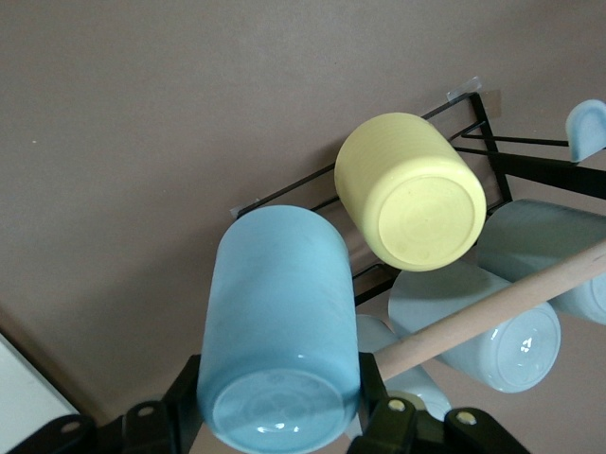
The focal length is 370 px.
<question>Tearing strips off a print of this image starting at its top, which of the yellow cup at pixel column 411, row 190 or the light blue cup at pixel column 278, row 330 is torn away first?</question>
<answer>the yellow cup</answer>
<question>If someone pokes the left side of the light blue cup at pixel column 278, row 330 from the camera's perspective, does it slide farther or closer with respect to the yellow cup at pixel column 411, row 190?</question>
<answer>closer</answer>
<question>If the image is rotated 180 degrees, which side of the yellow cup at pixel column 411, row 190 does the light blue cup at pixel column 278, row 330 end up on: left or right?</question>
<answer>right</answer>
